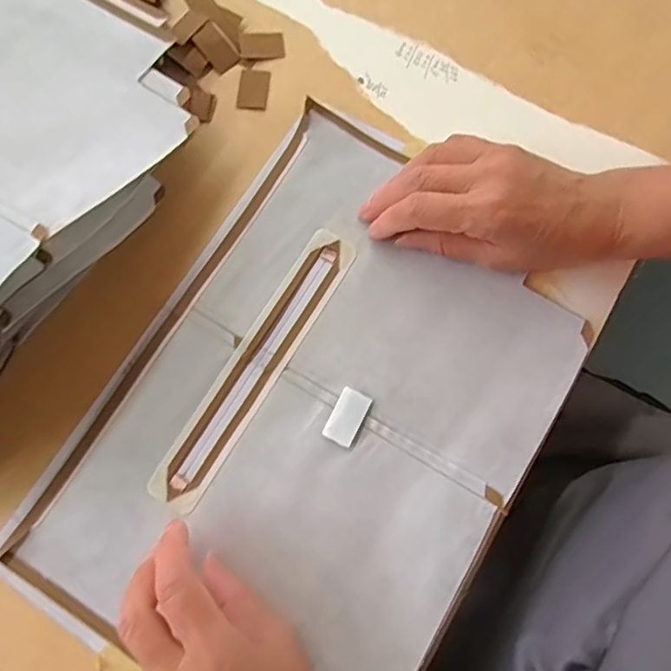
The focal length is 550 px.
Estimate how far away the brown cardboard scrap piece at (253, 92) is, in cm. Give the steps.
Endpoints: (256, 69), (250, 110)
Physical size ≈ 3.0 cm
Apparent size = √((256 - 250)² + (110 - 69)²) = 41 px
Depth = focal length × physical size / apparent size = 550 × 3.0 / 41 = 40.2 cm
